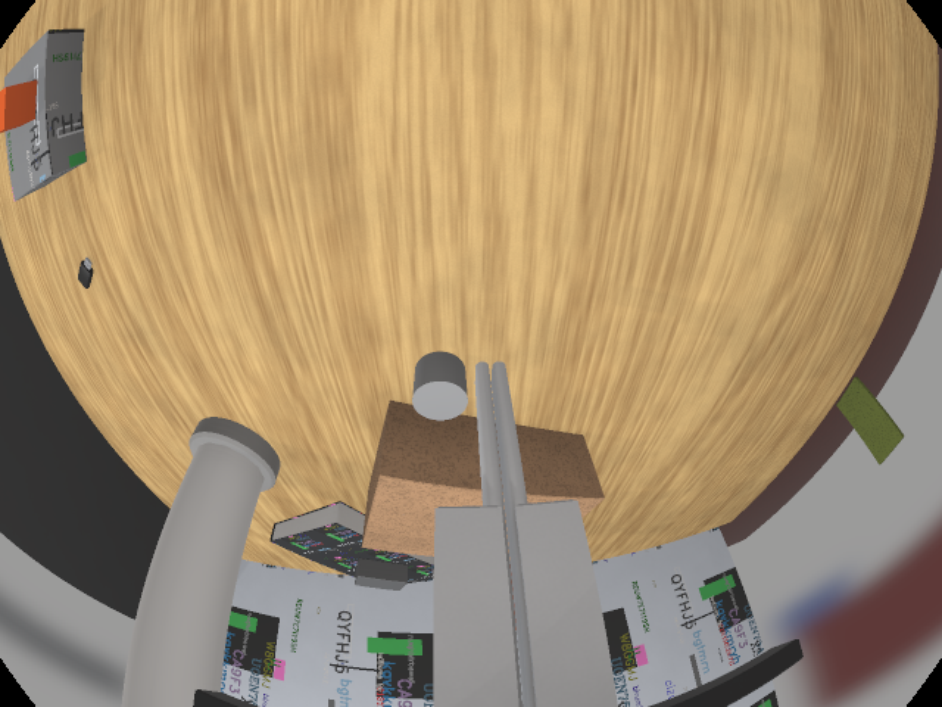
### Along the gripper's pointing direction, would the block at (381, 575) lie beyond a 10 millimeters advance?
yes

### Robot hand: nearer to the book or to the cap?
Closest is the cap.

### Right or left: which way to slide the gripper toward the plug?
Going by the photo, left.

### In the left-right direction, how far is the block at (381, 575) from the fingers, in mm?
It's 112 millimeters left.

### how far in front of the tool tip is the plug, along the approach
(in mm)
Approx. 67 millimeters.

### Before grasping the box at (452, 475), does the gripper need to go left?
yes

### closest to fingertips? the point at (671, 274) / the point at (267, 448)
The point at (671, 274) — that one's closer.

